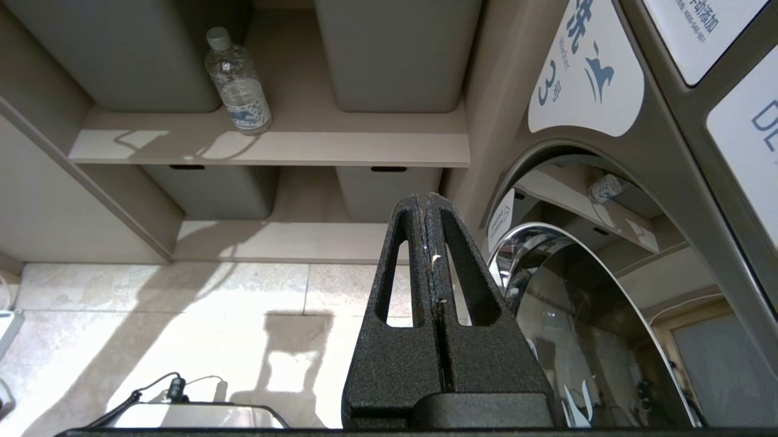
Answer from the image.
To keep the washing machine at (x=630, y=250) in view, which half of the photo should you cover, the left or right?
(a) left
(b) right
-> (a) left
Would the bottle at (x=228, y=59) sit on the right once the photo is rotated through 180 degrees?
(a) no
(b) yes
-> (b) yes
To centre the washing machine at (x=630, y=250) in view, should the wrist camera pan left or right?
(a) left
(b) right
-> (b) right
